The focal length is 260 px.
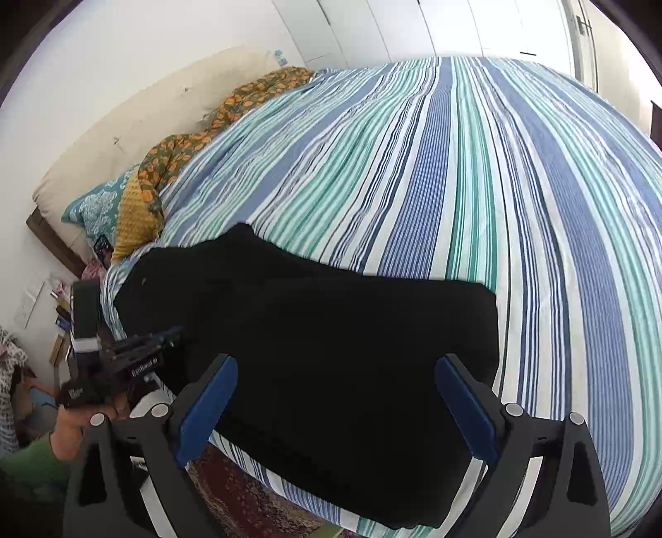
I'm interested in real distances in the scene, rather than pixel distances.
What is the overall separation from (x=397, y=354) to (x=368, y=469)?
8.4cm

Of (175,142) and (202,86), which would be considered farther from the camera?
(202,86)

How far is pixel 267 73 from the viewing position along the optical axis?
3.849 feet

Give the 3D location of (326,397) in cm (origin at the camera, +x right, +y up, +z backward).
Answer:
(-0.6, -8.2, -17.4)

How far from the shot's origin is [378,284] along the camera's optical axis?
0.720 feet

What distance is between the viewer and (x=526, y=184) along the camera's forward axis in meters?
0.242

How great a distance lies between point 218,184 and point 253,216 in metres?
0.293

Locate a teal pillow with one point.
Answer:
(94,210)

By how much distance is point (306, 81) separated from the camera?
114.6 centimetres

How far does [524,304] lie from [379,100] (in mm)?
713

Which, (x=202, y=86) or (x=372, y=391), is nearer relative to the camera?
(x=372, y=391)

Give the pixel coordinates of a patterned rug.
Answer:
[248, 508]

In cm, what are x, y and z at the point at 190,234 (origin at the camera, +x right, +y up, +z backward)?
(-32.0, 11.2, -49.6)

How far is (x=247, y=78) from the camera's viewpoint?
1.066 meters

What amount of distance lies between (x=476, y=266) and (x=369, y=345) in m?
0.126

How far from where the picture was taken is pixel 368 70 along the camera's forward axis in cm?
105.8

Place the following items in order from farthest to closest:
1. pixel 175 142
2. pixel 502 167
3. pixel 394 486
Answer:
pixel 175 142 > pixel 502 167 > pixel 394 486

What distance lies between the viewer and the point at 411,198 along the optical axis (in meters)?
0.304

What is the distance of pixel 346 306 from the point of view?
0.218 m
